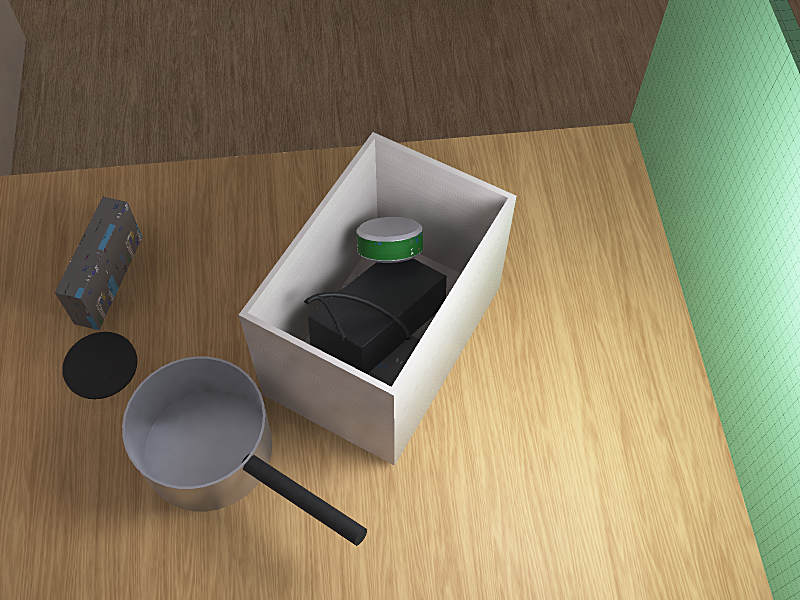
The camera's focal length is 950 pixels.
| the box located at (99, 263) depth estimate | 125.9 centimeters |
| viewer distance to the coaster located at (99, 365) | 127.4 centimeters |
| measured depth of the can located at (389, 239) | 118.7 centimeters |
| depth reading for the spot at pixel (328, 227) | 118.2 centimeters |
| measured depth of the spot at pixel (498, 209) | 117.7 centimeters |
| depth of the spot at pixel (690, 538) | 116.6 centimeters |
